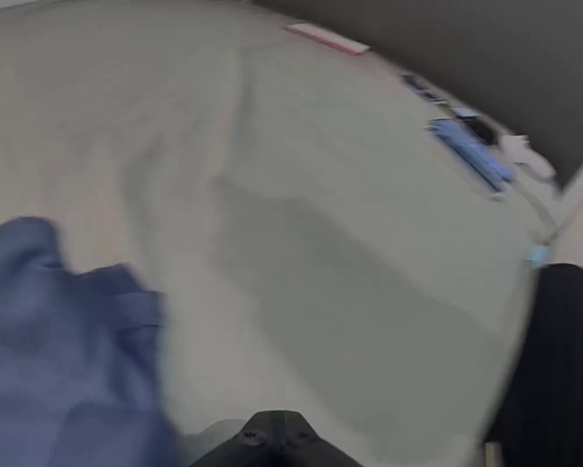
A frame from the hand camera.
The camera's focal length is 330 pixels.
- Roughly how much farther back than point (x=224, y=254) is point (x=484, y=172)?
- About 241 mm.
- Looking at this photo, would you say point (x=412, y=446) is nearer to the camera than point (x=368, y=151)? Reply YES or NO.
- YES.
- distance point (x=484, y=172) and point (x=224, y=254)
- About 423 mm.
- I need to know which is nearer the camera, point (x=294, y=278) or point (x=107, y=106).
- Point (x=294, y=278).
- how far is it point (x=107, y=106) to point (x=74, y=69)
- About 140 mm.
- the depth at point (x=74, y=69)?
- About 338 mm.
